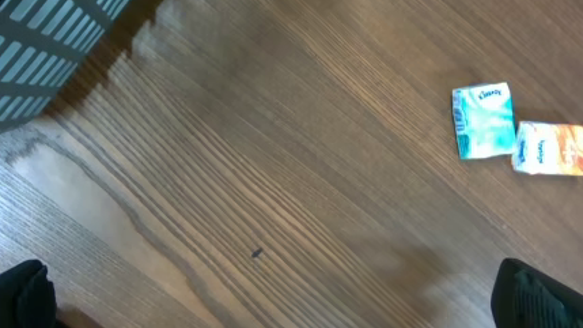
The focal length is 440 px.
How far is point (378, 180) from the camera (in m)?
0.455
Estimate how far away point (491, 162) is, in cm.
47.1
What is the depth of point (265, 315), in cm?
44.3
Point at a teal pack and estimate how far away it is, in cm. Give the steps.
Location: (483, 110)
Edges: (480, 86), (488, 156)
Apparent size = √((488 - 480)² + (156 - 86)²) = 70 px
Physical size ≈ 7.1 cm
Distance from the camera = focal length · physical size / apparent size = 440 · 7.1 / 70 = 44.6 cm
